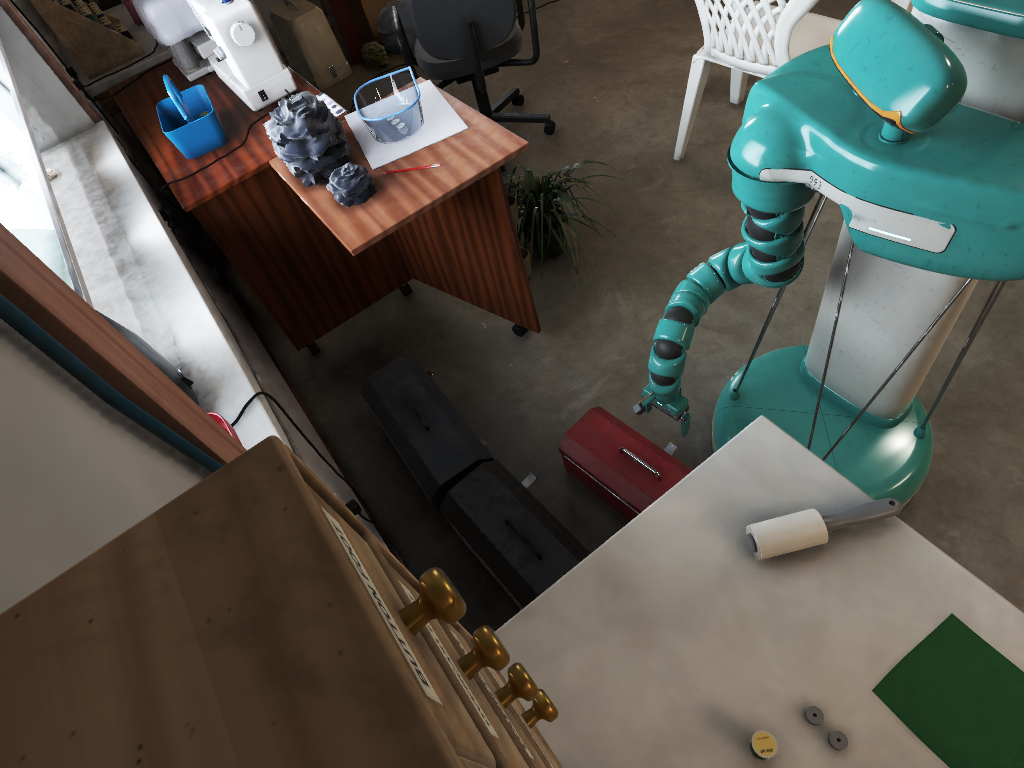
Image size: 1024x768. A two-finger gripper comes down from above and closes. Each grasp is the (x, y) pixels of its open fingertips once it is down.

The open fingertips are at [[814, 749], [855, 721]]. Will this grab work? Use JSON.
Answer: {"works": true}

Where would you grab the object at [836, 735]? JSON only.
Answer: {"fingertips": [[813, 734], [863, 747]]}

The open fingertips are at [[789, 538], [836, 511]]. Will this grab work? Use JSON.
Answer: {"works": false, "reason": "finger_hits_object"}

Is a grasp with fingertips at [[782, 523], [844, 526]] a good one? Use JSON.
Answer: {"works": false, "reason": "too_narrow"}

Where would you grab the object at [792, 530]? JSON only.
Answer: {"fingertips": [[797, 505], [825, 556]]}

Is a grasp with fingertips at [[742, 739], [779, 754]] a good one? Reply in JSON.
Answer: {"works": true}

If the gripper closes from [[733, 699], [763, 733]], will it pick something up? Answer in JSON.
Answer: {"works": false, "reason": "finger_hits_object"}

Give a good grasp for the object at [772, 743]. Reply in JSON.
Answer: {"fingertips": [[745, 729], [777, 764]]}

